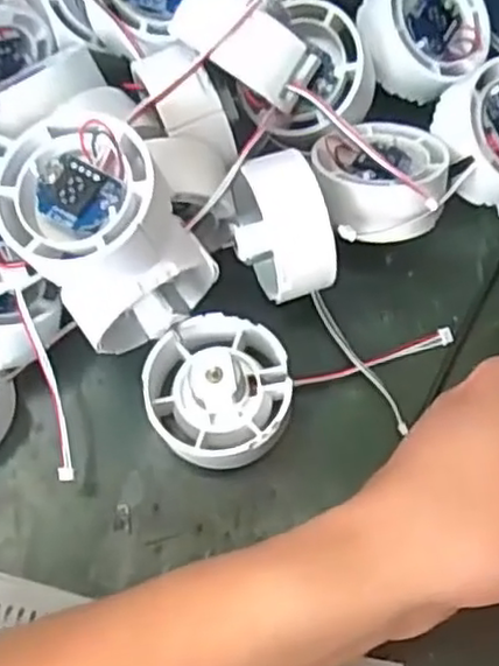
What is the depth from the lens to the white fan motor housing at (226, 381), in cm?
29.5
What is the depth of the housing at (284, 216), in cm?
29.8
